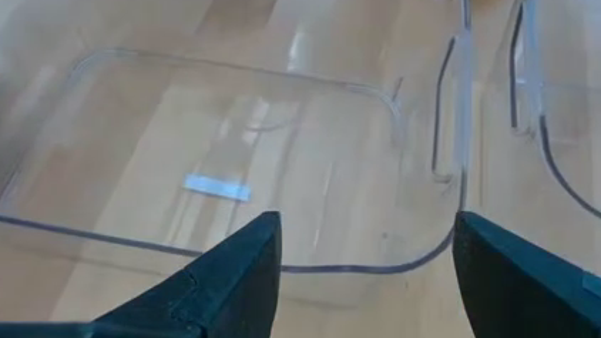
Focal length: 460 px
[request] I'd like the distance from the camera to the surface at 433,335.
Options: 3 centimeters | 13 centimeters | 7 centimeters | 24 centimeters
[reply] 24 centimeters
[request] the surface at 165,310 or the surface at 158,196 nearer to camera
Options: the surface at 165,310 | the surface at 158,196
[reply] the surface at 165,310
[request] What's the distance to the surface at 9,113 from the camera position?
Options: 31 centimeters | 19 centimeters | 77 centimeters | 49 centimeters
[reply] 31 centimeters
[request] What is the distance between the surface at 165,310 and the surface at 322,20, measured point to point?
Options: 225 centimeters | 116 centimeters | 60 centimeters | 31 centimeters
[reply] 31 centimeters
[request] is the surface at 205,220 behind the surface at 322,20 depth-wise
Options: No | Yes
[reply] No
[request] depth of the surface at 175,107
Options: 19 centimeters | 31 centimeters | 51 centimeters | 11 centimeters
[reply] 31 centimeters
